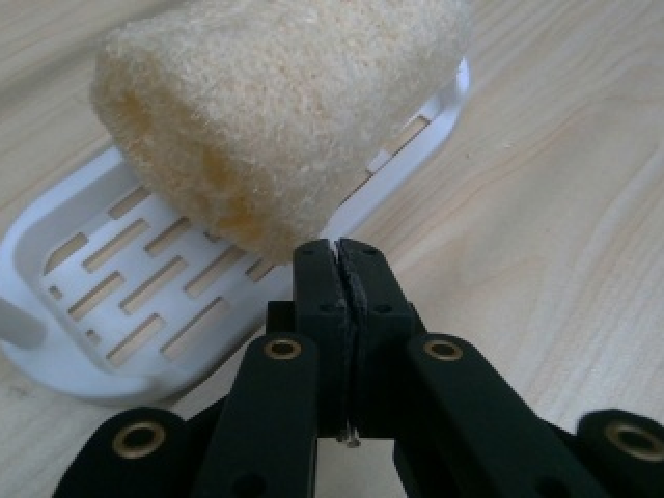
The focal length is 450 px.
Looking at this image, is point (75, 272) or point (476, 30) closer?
point (75, 272)

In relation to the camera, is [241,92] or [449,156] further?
[449,156]

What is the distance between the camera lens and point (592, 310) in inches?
5.52

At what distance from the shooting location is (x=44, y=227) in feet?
0.395

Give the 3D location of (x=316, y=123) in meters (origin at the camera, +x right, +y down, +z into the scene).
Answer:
(-0.003, -0.027, 0.097)

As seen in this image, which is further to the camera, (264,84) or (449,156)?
(449,156)

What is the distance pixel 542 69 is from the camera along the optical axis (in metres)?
0.181

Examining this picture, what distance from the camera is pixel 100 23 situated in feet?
0.562

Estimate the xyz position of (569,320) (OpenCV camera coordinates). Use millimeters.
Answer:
(69, 21, 138)

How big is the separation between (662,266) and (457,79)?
88mm

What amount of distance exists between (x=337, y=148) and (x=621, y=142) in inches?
4.85

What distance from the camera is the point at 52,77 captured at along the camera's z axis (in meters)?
0.158

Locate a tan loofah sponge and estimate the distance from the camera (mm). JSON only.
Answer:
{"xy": [270, 104], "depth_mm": 91}

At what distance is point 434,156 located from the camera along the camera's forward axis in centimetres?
15.8

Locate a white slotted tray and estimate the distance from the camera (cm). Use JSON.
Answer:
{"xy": [115, 301], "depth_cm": 12.3}

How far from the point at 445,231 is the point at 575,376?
0.055 metres

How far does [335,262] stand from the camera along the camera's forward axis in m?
0.097

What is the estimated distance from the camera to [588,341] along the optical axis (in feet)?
0.445

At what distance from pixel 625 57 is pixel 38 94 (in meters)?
0.227
